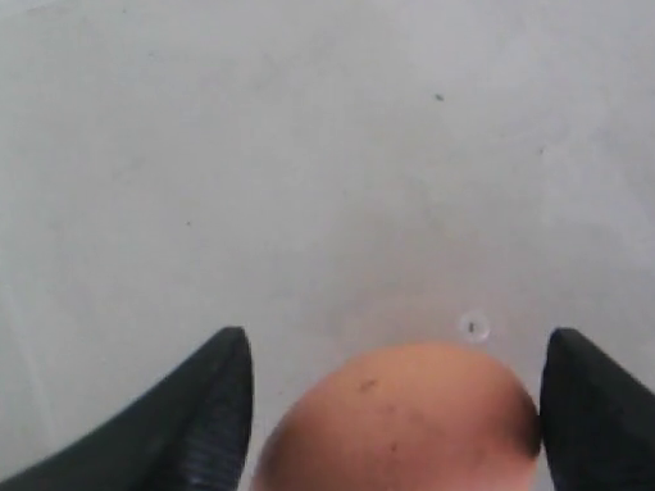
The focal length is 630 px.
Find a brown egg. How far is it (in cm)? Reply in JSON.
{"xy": [412, 442], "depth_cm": 10.3}
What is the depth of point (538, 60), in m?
0.146
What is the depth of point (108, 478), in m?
0.070
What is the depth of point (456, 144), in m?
0.150
